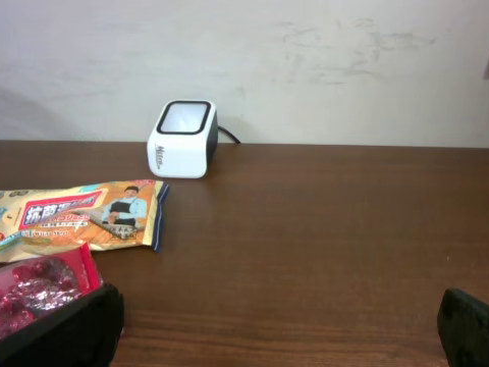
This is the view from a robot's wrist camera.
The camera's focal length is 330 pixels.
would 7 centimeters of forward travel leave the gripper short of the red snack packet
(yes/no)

yes

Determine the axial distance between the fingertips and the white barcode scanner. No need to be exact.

40 centimeters

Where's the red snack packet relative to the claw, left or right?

left

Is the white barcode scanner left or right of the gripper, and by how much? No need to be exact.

left: 14 centimeters

